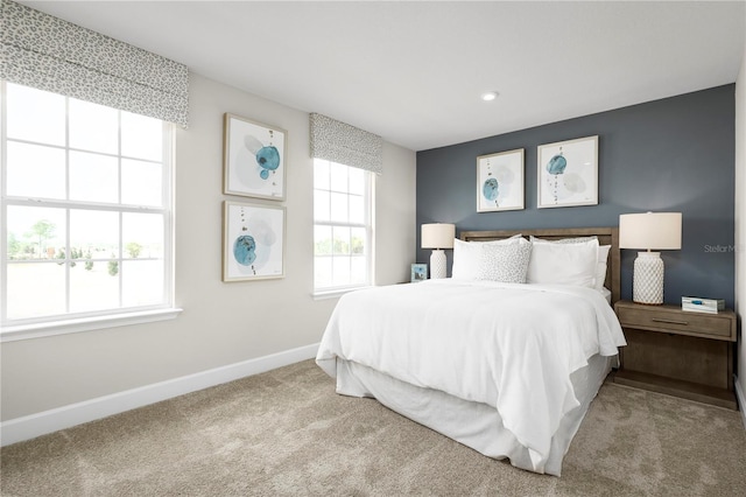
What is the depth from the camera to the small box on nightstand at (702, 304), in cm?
273.2
